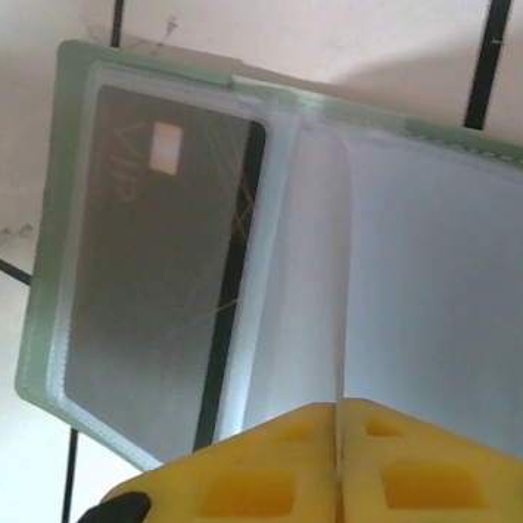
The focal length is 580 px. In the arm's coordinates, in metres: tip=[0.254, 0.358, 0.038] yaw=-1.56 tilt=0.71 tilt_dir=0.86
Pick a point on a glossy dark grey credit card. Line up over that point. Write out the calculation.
Glossy dark grey credit card: pixel (173, 174)
Going straight down, the gripper lands at: (388, 400)
Gap right in the image ≈ -0.052 m
Gap up in the image ≈ 0.044 m
Image right, in the arm's axes = (cos(yaw), sin(yaw)) = (cos(-1.56), sin(-1.56)) = (0.011, -1.000)
Image up, in the arm's axes = (-sin(yaw), cos(yaw)) = (1.000, 0.011)
Move = gap right * image right + gap up * image up = -0.052 * (0.011, -1.000) + 0.044 * (1.000, 0.011) = (0.043, 0.052) m
Goal = tip + move = (0.254, 0.358) + (0.043, 0.052) = (0.297, 0.410) m
Distance to move = sqrt(0.043^2 + 0.052^2) = 0.067 m
Lined up before the move (within 0.02 m)? 0.067 >= 0.02, so no
